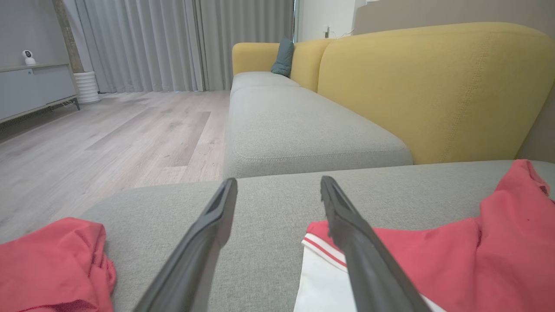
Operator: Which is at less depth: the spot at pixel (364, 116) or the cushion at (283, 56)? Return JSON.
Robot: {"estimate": "spot at pixel (364, 116)"}
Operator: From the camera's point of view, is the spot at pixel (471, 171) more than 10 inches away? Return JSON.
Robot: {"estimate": true}
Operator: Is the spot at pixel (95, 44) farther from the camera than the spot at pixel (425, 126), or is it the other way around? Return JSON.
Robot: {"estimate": "spot at pixel (95, 44)"}
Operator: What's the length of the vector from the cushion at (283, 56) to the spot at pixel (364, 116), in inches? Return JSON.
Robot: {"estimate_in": 62.6}
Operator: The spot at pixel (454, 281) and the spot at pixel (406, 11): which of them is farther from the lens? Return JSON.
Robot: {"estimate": "spot at pixel (406, 11)"}
